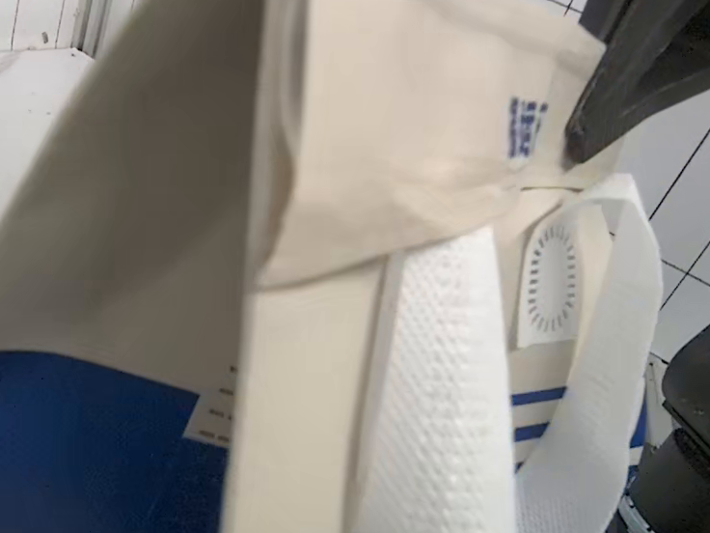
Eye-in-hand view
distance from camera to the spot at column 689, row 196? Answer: around 699 millimeters
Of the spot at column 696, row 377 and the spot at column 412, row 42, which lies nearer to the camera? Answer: the spot at column 412, row 42
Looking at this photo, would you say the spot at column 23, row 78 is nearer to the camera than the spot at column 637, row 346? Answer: no
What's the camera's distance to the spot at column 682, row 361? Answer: around 440 millimeters
